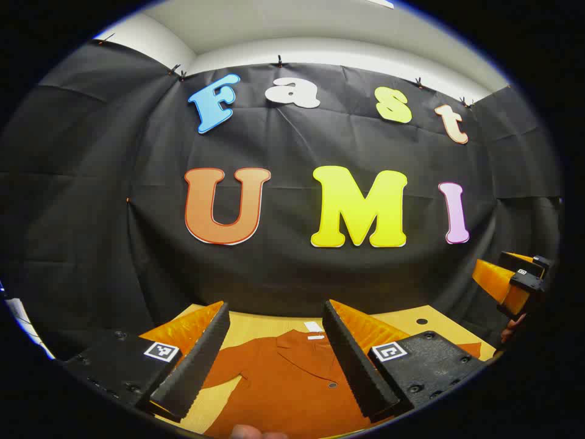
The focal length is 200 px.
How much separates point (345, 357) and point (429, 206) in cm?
76.0

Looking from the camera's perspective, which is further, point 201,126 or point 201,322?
point 201,126

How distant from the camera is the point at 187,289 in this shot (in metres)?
0.656

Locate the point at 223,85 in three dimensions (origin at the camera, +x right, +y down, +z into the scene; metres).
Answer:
(-0.311, -0.735, 0.677)

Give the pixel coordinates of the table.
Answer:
(443,329)

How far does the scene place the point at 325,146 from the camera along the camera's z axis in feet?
2.137

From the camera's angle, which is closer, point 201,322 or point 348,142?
point 201,322

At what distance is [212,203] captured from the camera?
2.100ft

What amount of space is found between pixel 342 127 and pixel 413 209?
44.0 centimetres

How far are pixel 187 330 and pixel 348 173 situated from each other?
65.7 cm

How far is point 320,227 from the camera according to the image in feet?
2.056

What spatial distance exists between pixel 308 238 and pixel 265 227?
0.480 ft

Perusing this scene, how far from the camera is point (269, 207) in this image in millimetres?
645

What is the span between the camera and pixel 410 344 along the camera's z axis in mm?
63

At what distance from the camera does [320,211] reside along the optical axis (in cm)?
62.9

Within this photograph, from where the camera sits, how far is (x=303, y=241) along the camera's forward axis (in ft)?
2.062

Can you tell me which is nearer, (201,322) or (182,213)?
(201,322)

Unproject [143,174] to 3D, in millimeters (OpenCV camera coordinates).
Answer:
(-607, -218, 609)
